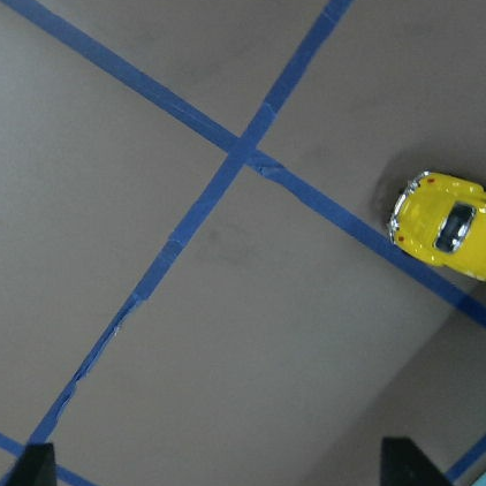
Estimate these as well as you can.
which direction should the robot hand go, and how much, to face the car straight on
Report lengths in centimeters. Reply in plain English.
That's 13.1 cm right and 6.1 cm up.

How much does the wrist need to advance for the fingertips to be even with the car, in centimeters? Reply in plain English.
About 11.6 cm, forward only.

